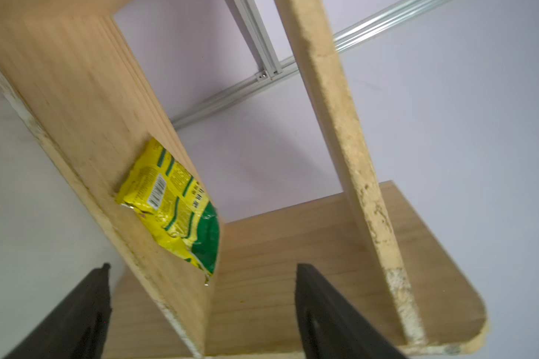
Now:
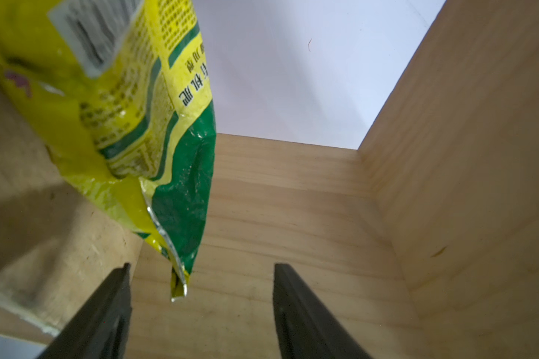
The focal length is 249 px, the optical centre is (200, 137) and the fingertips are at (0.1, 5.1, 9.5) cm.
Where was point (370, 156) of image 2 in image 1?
[345, 193]
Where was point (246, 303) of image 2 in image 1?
[274, 309]
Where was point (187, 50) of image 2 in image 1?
[190, 187]
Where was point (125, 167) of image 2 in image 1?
[173, 233]
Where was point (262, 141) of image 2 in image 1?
[278, 211]
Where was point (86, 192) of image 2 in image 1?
[166, 247]
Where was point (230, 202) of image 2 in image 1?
[260, 256]
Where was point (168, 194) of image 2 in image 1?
[198, 245]
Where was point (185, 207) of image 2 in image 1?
[206, 248]
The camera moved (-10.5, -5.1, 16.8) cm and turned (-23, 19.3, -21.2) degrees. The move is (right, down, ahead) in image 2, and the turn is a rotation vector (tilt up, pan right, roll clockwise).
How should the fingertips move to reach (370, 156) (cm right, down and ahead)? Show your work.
Same point in image 1: (345, 193)
Lens distortion: small
Without the rotation = (345, 193) rotated by (23, -19.3, 21.2) degrees = (238, 120)
Parallax in x = 238 - 370 = -132 px
Pixels from centre = 238 - 200 = 38 px
Depth = (focal length * move right - pixels from centre * move ahead) / parallax = (249 * (-10.5) - 38 * 16.8) / (-132) = (-2614.5 - 638.4) / (-132) = -3252.9 / (-132) = 24.6 cm
Right of the camera = (x - centre x) * depth / focal length = (370 - 200) * 24.6 / 249 = 16.8 cm
Down from the camera = (y - centre y) * depth / focal length = (156 - 137) * 24.6 / 249 = 1.9 cm
From the fingertips = (right, down, depth) - fingertips = (16.8, 1.9, 24.6) - (0.1, 5.1, 9.5) = (16.7, -3.2, 15.1) cm
Between the fingers? no
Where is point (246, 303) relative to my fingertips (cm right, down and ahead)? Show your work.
Same point in image 1: (274, 309)
Lens distortion: small
Without the rotation = (274, 309) rotated by (23, -19.3, 21.2) degrees = (145, 187)
Parallax in y = 187 - 303 = -116 px
Pixels from centre = 187 - 137 = 50 px
Depth = (focal length * move down - pixels from centre * move ahead) / parallax = (249 * (-5.1) - 50 * 16.8) / (-116) = (-1269.9 - 840) / (-116) = -2109.9 / (-116) = 18.2 cm
Right of the camera: about 3.4 cm
Down from the camera: about 11.3 cm
From the fingertips = (right, down, depth) - fingertips = (3.4, 11.3, 18.2) - (0.1, 5.1, 9.5) = (3.3, 6.2, 8.7) cm
Between the fingers? no
